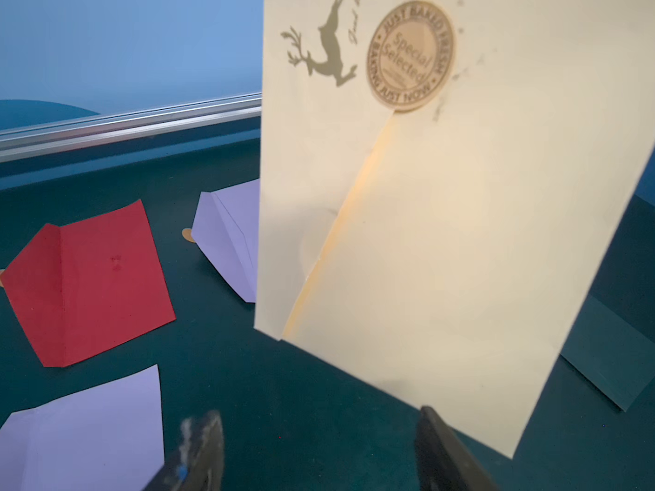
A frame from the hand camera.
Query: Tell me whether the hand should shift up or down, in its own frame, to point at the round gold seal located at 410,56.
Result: It's up in the gripper's frame.
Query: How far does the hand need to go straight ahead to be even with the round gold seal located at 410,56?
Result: Approximately 0.043 meters.
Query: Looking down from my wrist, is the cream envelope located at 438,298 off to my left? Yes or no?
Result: No
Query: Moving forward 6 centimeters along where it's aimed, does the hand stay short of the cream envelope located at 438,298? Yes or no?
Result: No
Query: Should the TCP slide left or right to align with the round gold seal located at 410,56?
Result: I'm going with right.
